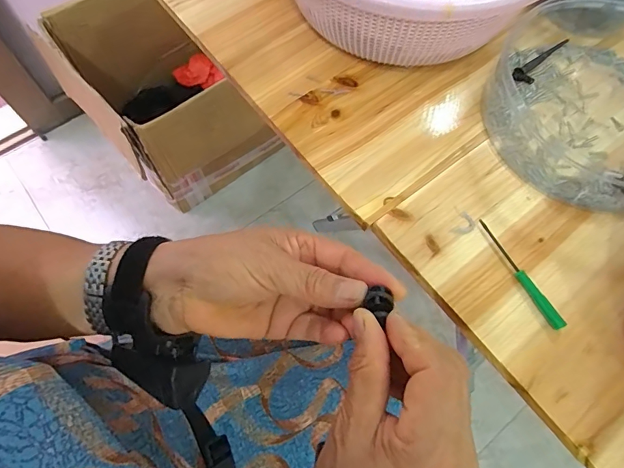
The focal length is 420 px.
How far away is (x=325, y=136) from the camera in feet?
1.25

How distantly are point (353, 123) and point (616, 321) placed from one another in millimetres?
265

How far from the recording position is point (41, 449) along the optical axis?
20.2 cm

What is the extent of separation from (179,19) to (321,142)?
0.22 m

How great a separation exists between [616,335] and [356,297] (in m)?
0.22

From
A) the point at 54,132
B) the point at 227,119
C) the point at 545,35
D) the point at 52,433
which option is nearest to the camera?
the point at 52,433

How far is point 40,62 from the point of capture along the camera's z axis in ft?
3.86

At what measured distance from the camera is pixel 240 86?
0.40m

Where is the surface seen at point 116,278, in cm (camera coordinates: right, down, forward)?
(-12.1, 2.8, 26.0)

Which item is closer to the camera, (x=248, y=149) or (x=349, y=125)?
(x=349, y=125)

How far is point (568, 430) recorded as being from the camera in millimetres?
286

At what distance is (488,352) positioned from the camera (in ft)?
1.01

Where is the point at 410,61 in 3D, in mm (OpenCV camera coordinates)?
(90, -157, 382)

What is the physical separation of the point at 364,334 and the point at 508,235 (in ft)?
0.62

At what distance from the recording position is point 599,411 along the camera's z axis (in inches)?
11.46

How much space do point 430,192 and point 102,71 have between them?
3.826ft

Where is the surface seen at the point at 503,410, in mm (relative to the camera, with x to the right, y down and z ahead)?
(473, 435, 1033)

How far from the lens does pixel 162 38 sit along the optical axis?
3.860 ft

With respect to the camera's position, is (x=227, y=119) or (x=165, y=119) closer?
(x=165, y=119)

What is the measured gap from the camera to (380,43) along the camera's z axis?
0.37m

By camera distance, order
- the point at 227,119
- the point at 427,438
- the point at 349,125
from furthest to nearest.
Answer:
the point at 227,119 > the point at 349,125 > the point at 427,438

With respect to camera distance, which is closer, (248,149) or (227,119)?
(227,119)

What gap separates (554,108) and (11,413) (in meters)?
0.46
